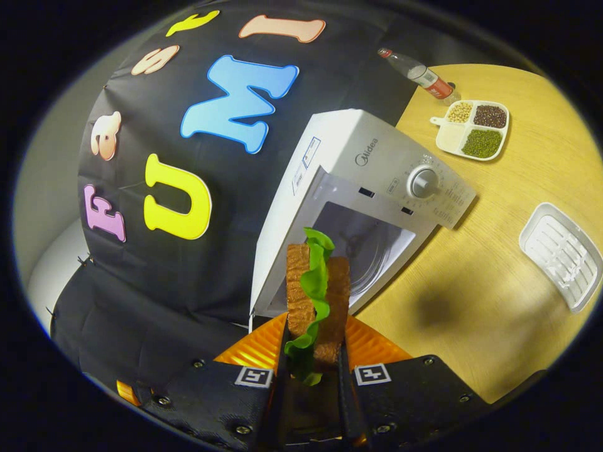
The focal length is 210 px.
Query: Please report the distance between the lens and point column 394, row 294.
[A] 121 cm
[B] 54 cm
[C] 81 cm
[D] 36 cm
Result: [D]
Query: Please report the distance between the lens and point column 455, row 299.
[A] 23 cm
[B] 12 cm
[C] 44 cm
[D] 6 cm
Result: [A]
Query: Please report the distance between the lens and point column 256, row 161.
[A] 85 cm
[B] 57 cm
Result: [B]
Query: Please report the distance between the lens and point column 182, row 343.
[A] 41 cm
[B] 69 cm
Result: [B]
Query: Please report the distance between the lens and point column 290, row 333.
[A] 3 cm
[B] 21 cm
[C] 5 cm
[D] 11 cm
Result: [D]
